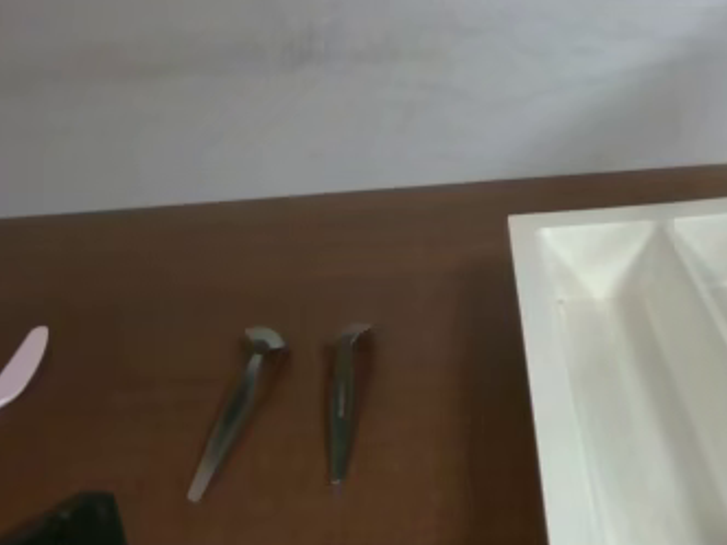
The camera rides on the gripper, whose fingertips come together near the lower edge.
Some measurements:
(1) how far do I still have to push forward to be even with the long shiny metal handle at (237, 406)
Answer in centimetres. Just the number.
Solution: 24.4
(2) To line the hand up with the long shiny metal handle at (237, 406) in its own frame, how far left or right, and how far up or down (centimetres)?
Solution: left 12.5 / down 16.2
